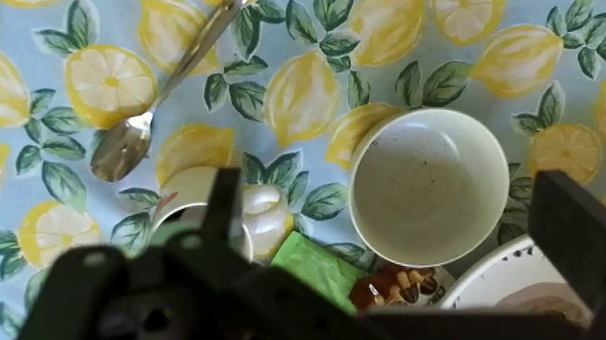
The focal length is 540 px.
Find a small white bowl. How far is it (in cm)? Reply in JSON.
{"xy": [428, 185], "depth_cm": 53.0}
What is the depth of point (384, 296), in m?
0.54
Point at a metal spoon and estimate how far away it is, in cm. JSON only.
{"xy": [183, 66], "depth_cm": 47.1}
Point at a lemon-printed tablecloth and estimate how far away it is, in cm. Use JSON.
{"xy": [493, 110], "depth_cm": 53.2}
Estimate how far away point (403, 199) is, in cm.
52.8
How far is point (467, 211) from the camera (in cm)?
50.2
